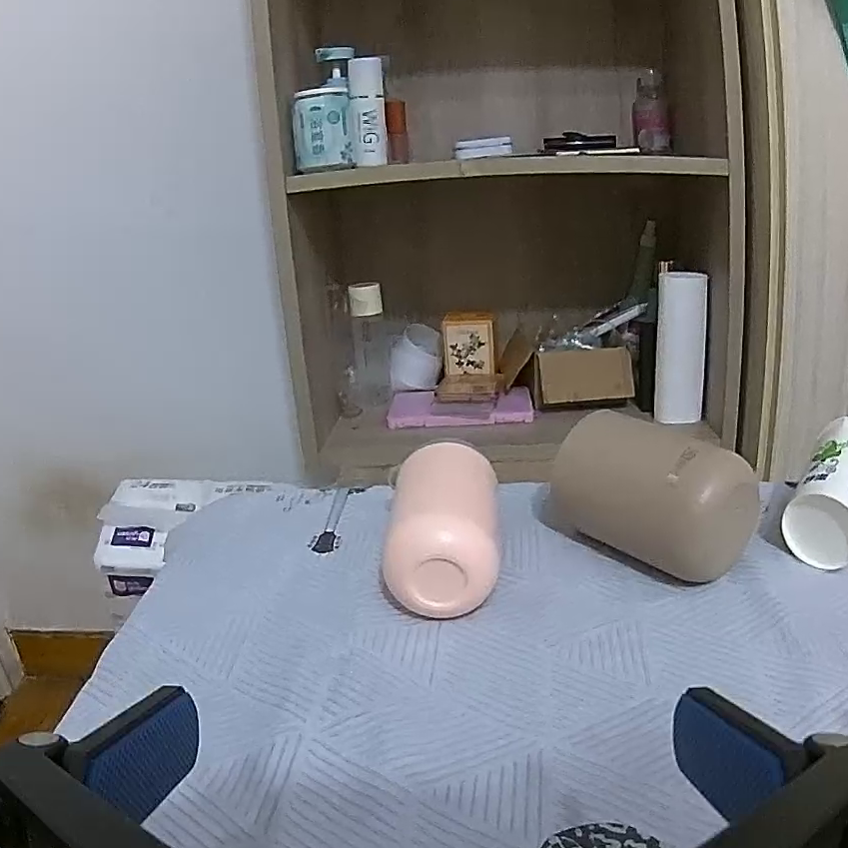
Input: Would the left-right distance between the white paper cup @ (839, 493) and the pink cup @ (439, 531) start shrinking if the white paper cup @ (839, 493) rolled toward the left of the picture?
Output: Yes.
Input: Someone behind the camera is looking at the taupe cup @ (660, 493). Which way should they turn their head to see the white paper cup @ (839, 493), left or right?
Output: Right.
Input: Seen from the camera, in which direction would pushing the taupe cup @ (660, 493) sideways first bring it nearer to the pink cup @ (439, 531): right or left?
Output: Left.
